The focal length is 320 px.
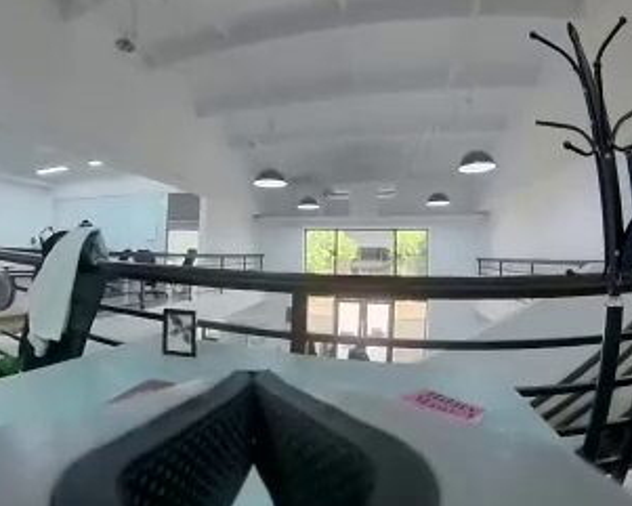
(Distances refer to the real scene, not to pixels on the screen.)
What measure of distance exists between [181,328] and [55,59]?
12.805 feet

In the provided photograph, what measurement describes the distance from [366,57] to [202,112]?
9.146 feet

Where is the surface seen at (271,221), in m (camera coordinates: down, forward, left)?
(-0.749, 7.471, 1.041)

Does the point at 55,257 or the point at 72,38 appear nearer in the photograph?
the point at 55,257

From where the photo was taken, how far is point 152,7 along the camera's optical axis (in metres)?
2.539

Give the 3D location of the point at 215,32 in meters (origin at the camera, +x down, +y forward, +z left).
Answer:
(-2.711, 3.182, 1.156)

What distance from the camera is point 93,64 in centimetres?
295.4

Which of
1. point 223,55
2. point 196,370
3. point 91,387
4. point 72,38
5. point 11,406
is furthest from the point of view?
point 223,55

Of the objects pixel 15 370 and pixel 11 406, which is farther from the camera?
pixel 15 370

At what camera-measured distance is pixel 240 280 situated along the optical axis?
1234 millimetres

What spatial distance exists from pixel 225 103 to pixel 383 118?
8.891ft

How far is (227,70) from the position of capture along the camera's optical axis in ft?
13.076

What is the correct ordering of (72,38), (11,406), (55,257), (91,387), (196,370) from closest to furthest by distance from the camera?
1. (11,406)
2. (91,387)
3. (196,370)
4. (55,257)
5. (72,38)

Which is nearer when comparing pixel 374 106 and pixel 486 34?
pixel 486 34

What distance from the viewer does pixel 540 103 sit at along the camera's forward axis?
4.146m

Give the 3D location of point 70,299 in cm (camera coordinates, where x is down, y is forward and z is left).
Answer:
(21.2, 102.4, 96.0)

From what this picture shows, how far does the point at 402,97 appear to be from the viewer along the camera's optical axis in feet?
15.001

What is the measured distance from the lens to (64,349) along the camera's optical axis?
3.235 feet

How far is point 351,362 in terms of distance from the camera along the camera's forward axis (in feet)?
3.418

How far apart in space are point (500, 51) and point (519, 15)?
27.68 inches

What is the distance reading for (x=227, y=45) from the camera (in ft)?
10.890

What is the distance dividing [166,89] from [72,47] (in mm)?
1683

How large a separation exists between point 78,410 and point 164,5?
382.5 centimetres
